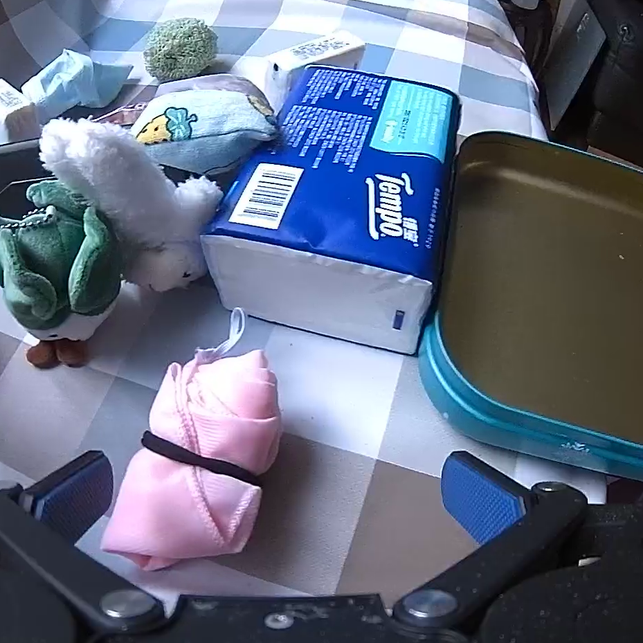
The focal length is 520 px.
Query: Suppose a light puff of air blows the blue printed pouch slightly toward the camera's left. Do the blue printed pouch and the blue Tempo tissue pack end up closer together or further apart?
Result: Further apart
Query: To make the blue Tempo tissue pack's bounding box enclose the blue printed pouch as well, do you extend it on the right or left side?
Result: Left
